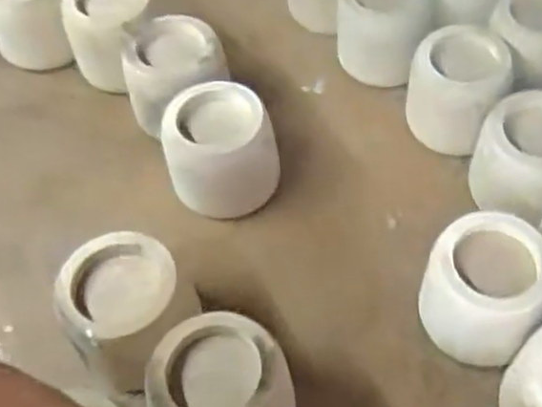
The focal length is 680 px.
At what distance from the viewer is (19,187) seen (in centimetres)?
95.6

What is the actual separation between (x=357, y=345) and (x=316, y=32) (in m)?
0.495

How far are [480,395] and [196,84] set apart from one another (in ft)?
1.574

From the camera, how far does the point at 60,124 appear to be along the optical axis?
1001 mm

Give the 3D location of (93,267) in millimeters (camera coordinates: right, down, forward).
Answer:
(-179, 64, 716)

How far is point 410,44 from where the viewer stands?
924mm

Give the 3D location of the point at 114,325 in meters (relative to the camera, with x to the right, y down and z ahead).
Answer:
(-0.150, 0.117, 0.681)

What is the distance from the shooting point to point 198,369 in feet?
2.197

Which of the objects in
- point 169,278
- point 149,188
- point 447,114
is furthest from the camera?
point 149,188

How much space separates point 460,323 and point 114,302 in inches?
13.58

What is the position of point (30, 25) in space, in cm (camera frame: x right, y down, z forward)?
(-32.3, -24.0, 95.2)

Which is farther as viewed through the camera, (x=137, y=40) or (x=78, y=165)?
(x=78, y=165)

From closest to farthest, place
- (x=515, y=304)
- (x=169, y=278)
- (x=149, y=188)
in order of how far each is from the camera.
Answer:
1. (x=515, y=304)
2. (x=169, y=278)
3. (x=149, y=188)

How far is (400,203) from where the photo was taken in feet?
2.833

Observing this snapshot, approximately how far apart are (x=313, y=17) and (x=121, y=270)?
504 millimetres

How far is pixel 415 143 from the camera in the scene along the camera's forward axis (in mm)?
910

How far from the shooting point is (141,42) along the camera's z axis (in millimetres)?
883

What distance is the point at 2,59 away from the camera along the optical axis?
1.013 meters

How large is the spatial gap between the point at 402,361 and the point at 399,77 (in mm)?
417

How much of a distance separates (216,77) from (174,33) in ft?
0.298

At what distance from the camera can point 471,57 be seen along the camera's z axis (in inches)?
32.32

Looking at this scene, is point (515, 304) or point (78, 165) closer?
point (515, 304)

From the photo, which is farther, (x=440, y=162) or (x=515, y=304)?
(x=440, y=162)
